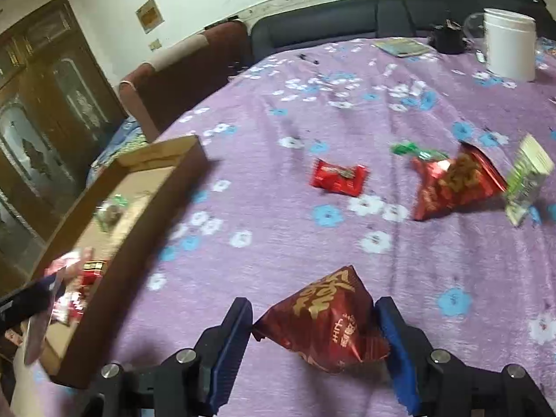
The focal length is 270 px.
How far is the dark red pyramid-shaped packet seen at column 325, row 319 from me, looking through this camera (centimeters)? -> That's 9.2 cm.
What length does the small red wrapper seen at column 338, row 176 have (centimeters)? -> It's about 4.3 cm long.
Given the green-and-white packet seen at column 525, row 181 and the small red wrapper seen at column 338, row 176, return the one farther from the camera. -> The small red wrapper is further away.
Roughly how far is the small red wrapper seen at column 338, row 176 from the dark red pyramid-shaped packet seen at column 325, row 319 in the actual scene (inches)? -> Around 5.6 in.
